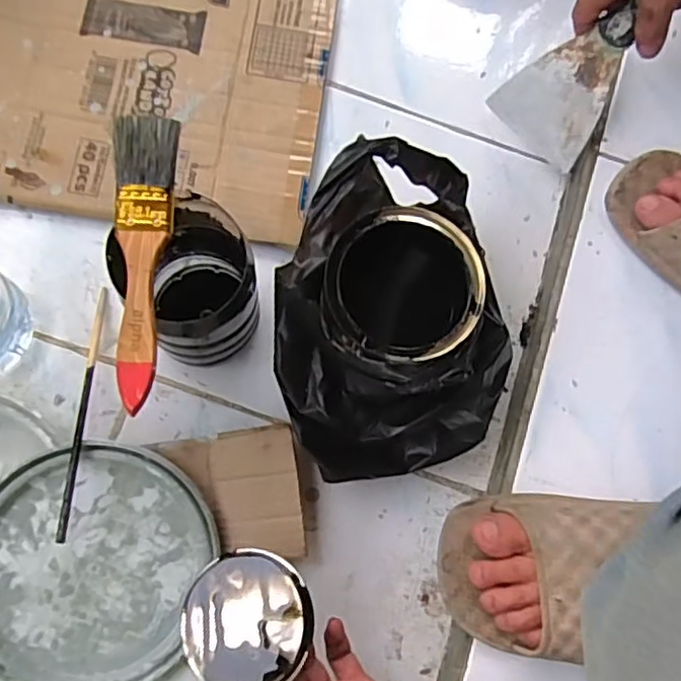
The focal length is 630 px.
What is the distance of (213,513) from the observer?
1.562ft

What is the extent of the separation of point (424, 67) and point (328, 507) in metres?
0.40

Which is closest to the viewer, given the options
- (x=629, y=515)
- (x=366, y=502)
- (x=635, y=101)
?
(x=629, y=515)

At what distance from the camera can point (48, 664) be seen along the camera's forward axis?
1.452 ft

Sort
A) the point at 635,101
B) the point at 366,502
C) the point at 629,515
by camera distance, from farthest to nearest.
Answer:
the point at 635,101 → the point at 366,502 → the point at 629,515

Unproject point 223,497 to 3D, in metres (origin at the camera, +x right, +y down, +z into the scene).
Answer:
(-0.089, 0.119, 0.479)

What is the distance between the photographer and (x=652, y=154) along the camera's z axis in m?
0.54

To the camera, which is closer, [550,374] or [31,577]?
[31,577]

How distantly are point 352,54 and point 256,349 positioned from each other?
28.7 centimetres

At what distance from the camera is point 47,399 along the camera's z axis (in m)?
0.49

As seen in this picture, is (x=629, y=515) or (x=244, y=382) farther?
(x=244, y=382)

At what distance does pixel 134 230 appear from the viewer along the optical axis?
35.4 cm

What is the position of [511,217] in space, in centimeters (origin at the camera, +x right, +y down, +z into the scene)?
(15.1, -10.9, 56.6)

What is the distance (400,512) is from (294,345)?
0.16 metres

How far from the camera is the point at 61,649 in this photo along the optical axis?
1.463 feet

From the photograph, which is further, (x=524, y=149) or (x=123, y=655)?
(x=524, y=149)

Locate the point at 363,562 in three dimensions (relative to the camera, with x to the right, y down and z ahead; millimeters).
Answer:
(17, 171, 487)

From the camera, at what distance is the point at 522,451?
0.49 m

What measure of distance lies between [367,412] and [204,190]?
22.9 centimetres

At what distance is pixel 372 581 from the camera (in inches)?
19.07

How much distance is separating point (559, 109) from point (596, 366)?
0.721 feet

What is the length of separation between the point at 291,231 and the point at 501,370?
0.665ft

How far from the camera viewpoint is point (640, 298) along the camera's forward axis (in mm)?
530
